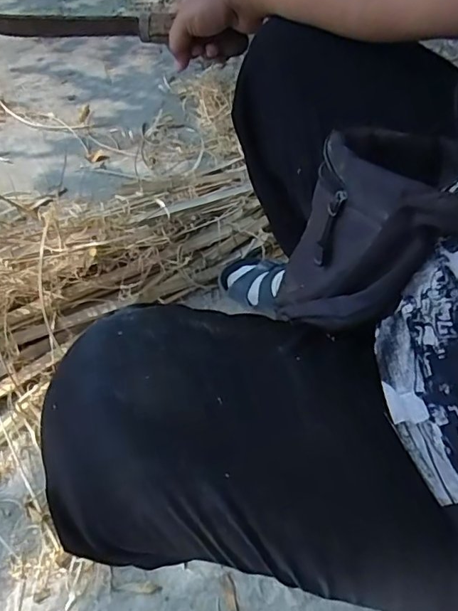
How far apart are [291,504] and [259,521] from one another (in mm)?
21

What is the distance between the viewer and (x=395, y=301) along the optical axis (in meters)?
0.351

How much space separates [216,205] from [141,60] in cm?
68.4

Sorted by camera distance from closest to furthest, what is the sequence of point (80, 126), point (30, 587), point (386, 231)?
point (386, 231), point (30, 587), point (80, 126)

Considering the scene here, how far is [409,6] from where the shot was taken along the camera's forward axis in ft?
1.235

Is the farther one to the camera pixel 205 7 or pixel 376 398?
pixel 205 7

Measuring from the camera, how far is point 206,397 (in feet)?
1.020

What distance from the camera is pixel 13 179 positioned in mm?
1101

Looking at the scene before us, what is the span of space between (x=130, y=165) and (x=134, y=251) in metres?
0.368

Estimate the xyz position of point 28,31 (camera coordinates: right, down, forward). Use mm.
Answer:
(-246, -337, 618)

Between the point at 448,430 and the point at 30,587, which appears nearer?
the point at 448,430

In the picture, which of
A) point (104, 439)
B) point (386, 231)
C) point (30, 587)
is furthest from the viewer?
point (30, 587)

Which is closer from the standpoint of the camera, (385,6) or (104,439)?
(104,439)

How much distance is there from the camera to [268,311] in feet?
2.713

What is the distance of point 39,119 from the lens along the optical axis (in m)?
1.209

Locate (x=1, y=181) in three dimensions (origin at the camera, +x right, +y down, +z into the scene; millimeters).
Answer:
(-493, -268, 1096)

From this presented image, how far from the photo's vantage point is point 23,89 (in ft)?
4.225

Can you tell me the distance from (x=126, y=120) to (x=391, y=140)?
0.908 m

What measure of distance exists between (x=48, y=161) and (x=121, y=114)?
0.223 metres

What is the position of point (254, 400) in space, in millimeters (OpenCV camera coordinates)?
(15, 56, 315)

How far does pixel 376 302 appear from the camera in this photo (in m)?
0.357

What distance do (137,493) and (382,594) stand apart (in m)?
0.182

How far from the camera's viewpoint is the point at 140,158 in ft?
3.653
